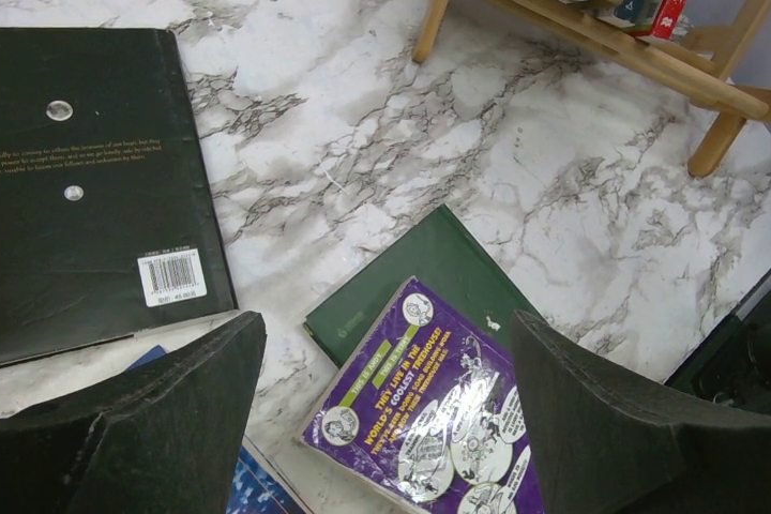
Claim one: the black book near (90, 262) sits left of the green book near (436, 254). Claim two: the black book near (90, 262) sits right of the green book near (436, 254). Which claim is false, the first claim or the second claim? Format: JSON
=> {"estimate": "the second claim"}
If the image is rotated 180 degrees, which side of the black book near (90, 262) does the green book near (436, 254) end up on: left or right? Format: JSON
=> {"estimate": "left"}
